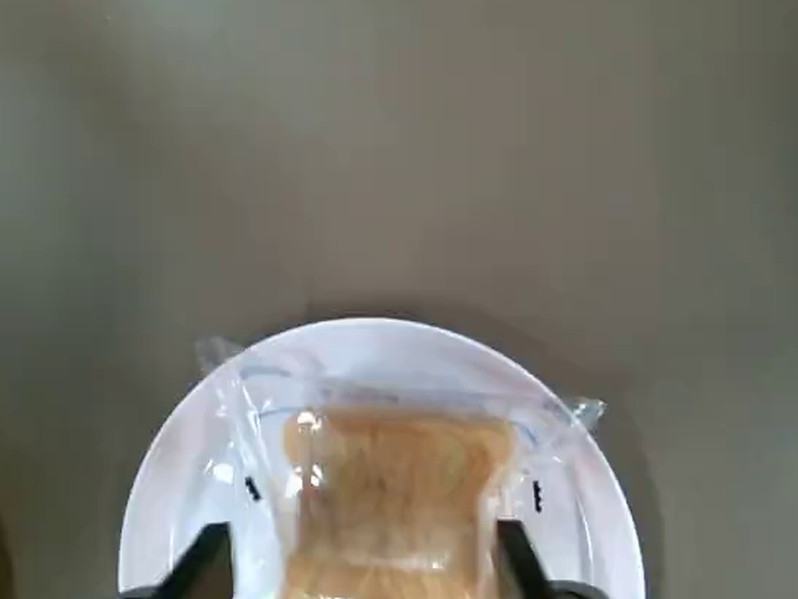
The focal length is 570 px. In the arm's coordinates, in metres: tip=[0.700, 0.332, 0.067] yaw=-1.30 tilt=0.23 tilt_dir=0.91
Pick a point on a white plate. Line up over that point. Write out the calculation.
White plate: pixel (173, 495)
Where the gripper would land: (389, 504)
Error right in the image: about -0.087 m
Error up in the image: about -0.003 m
Image right, in the arm's axes = (cos(yaw), sin(yaw)) = (cos(-1.30), sin(-1.30)) = (0.267, -0.964)
Image up, in the arm's axes = (-sin(yaw), cos(yaw)) = (0.964, 0.267)
Move = error right * image right + error up * image up = -0.087 * (0.267, -0.964) + (-0.003) * (0.964, 0.267) = (-0.026, 0.083) m
New position = tip + move = (0.700, 0.332) + (-0.026, 0.083) = (0.674, 0.415) m
Length of the move = sqrt((-0.026)^2 + 0.083^2) = 0.087 m
Lined up before the move (within 0.02 m)? 0.087 >= 0.02, so no
